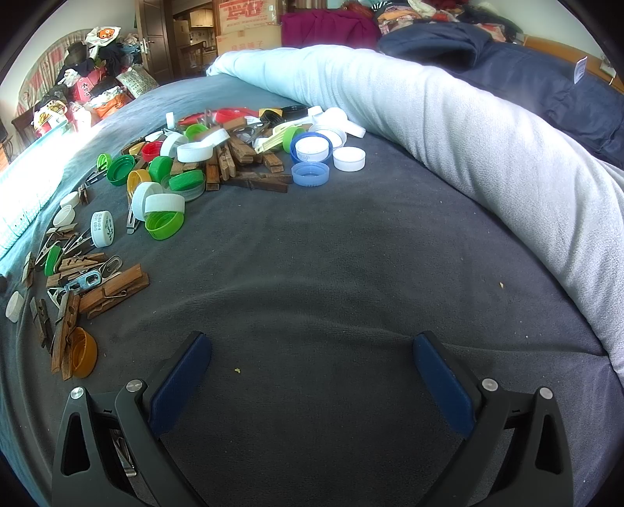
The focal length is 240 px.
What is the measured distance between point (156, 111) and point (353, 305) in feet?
2.207

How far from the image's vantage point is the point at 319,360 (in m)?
0.099

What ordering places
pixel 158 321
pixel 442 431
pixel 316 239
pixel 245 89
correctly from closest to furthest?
pixel 442 431 < pixel 158 321 < pixel 316 239 < pixel 245 89

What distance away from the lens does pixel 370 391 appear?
89 millimetres

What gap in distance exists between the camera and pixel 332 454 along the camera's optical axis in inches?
2.87

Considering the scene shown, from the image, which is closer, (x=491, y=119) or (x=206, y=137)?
(x=491, y=119)

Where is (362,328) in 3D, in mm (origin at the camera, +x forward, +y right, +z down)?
(108, 24, 30)

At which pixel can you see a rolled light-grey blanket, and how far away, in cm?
(448, 129), 15.9 cm

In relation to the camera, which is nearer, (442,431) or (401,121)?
(442,431)

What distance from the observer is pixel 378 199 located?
173mm

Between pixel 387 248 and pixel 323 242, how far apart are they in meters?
0.039

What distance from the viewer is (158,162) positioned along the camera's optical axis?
163mm

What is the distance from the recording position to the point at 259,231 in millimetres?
151

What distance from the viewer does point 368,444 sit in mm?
75

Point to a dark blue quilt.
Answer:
(525, 78)

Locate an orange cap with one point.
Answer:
[84, 356]

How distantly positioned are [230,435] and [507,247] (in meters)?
0.217

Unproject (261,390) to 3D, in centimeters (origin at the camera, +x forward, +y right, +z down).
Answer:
(9.0, -2.1, 5.3)

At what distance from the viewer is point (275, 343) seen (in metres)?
0.104

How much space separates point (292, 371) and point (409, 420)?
56 mm
